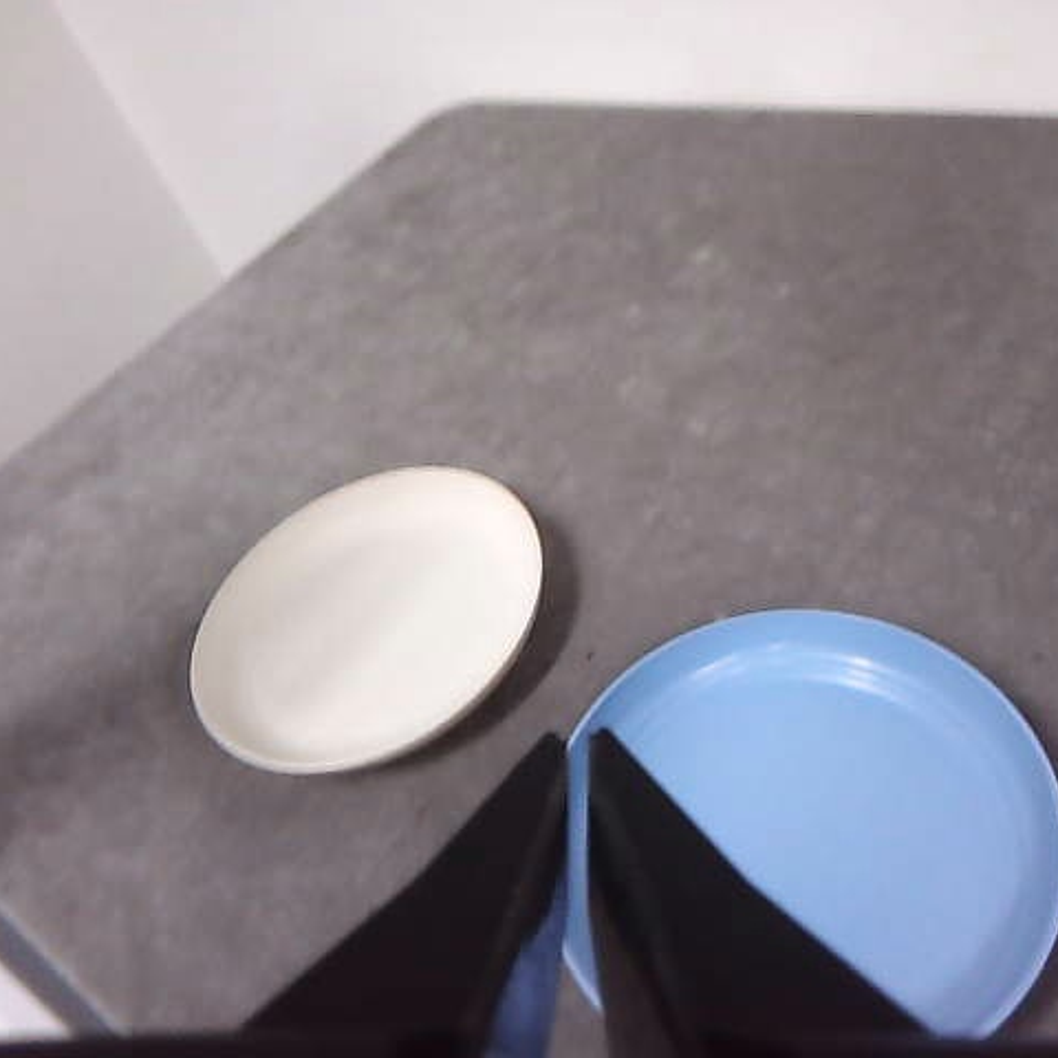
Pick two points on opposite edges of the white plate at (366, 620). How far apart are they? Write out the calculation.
Physical size ≈ 19.7 cm
Edge pixels: (214, 738), (525, 505)
Size in pixels = √((525 − 214)² + (738 − 505)²) = 389 px
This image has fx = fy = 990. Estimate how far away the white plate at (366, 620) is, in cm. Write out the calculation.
Distance from the camera = focal length × physical size / size in pixels = 990 × 19.7 / 389 = 50.1 cm
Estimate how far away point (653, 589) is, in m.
0.513
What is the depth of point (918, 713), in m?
0.419
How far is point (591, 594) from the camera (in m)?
0.523
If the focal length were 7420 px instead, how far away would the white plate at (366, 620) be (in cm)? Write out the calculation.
Distance from the camera = focal length × physical size / size in pixels = 7420 × 19.7 / 389 = 375.8 cm
